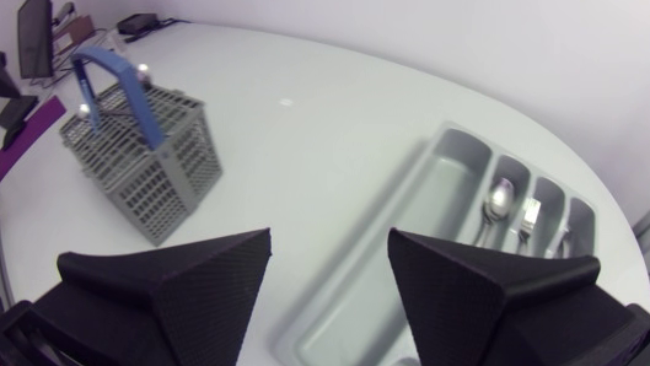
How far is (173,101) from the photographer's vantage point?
28.7cm

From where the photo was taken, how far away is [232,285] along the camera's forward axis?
78mm

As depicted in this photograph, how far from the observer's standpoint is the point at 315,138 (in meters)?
0.42

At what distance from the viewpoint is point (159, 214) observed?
28.0 centimetres

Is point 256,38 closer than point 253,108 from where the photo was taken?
No

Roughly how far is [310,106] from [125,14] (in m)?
1.44

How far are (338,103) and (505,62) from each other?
1.229 ft

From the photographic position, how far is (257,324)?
0.25 m

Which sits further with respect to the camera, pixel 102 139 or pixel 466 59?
pixel 466 59

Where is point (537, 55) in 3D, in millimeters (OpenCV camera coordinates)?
(436, -252, 404)

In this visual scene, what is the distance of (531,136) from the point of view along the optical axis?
0.43 m

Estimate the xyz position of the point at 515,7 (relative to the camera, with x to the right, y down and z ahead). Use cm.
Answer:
(37.1, -33.3, 36.7)

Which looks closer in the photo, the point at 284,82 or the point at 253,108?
the point at 253,108

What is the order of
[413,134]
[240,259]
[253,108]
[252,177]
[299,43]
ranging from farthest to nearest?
[299,43] > [253,108] > [413,134] > [252,177] > [240,259]

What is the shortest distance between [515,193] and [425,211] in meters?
0.14

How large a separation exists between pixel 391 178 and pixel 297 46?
1.519ft

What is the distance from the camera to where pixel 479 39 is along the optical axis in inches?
18.11

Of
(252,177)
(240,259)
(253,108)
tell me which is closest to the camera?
(240,259)

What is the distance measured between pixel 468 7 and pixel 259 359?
658 mm

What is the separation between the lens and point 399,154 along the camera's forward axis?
0.40 metres

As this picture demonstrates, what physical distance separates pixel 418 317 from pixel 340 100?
44.5 cm

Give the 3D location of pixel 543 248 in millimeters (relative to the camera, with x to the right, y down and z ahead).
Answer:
(277, 90, 269)

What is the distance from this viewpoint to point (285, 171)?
379 millimetres
